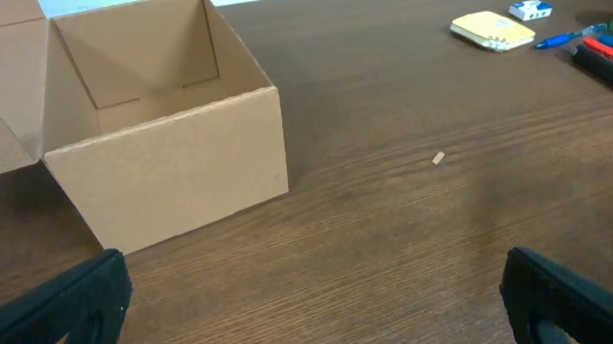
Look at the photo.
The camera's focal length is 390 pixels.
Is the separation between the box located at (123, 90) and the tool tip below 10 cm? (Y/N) N
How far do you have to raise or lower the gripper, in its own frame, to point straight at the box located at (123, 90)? down: 6.2 cm
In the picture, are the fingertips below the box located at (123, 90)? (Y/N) Y
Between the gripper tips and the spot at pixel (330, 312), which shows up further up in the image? the gripper tips
